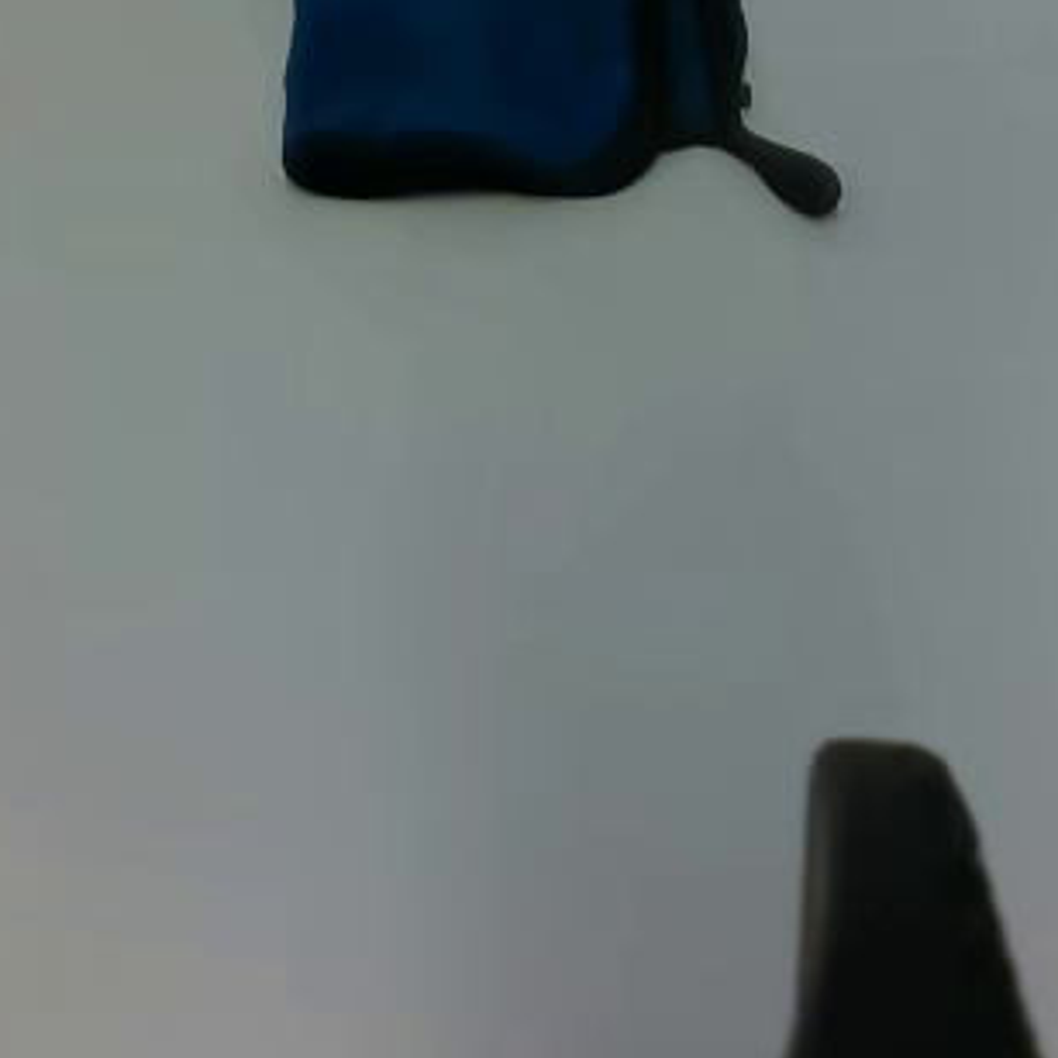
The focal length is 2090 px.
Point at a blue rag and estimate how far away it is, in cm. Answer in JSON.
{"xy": [494, 36], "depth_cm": 57.6}
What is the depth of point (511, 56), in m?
0.573
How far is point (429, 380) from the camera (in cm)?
53.2
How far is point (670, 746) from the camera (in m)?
0.478
